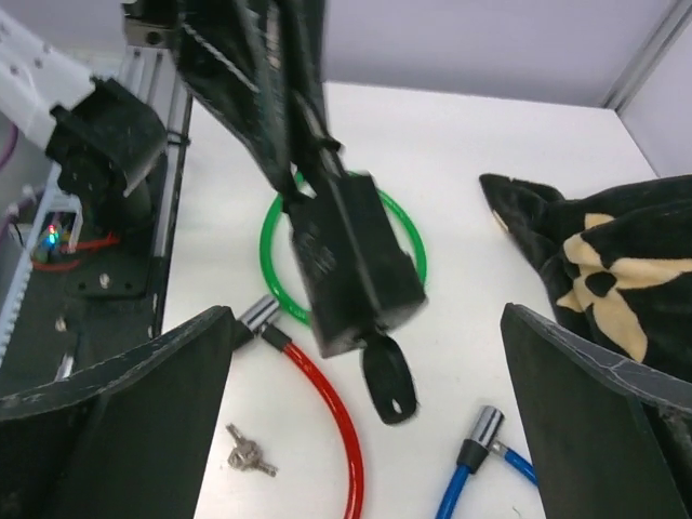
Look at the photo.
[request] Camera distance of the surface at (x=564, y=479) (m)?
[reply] 0.099 m.
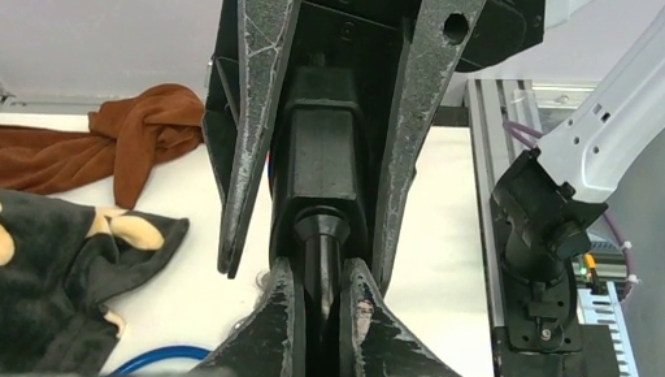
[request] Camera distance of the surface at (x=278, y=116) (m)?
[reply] 0.155 m.
